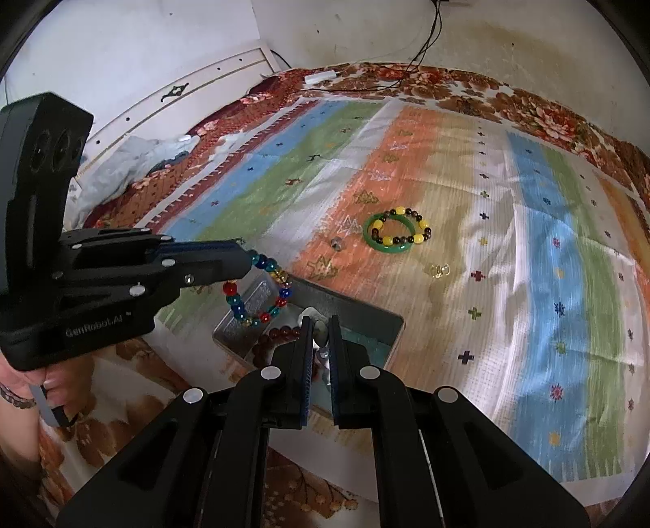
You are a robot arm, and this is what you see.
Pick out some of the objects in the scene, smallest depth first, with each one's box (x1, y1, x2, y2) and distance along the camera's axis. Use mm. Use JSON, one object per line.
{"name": "gray metal tray", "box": [213, 273, 404, 417], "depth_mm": 215}
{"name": "dark red beaded bracelet", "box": [251, 325, 318, 379], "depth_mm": 254}
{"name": "green bangle", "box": [363, 213, 416, 254], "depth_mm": 311}

